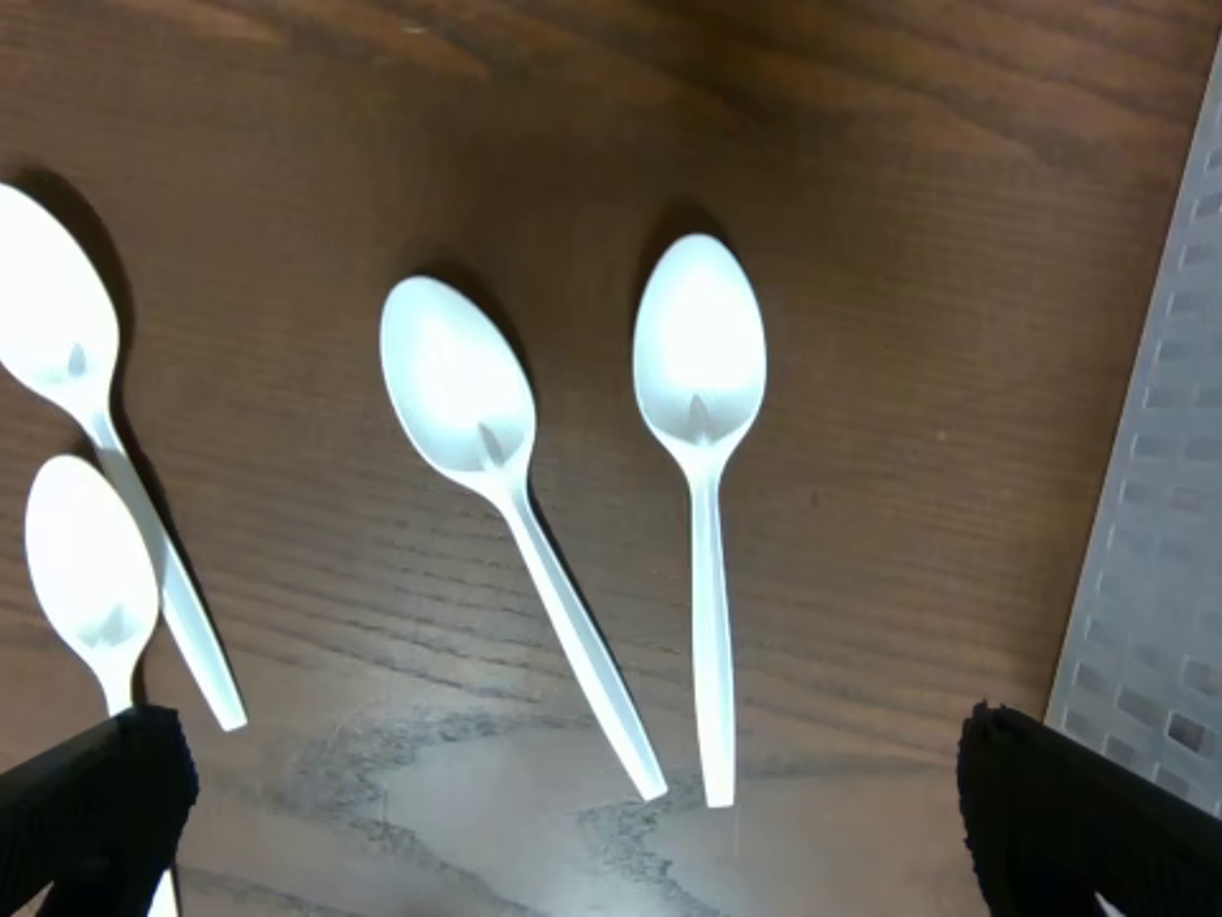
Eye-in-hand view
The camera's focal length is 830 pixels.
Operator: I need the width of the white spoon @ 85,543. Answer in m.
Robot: Probably around 0.035 meters.
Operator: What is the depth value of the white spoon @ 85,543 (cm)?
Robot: It's about 23.5 centimeters away.
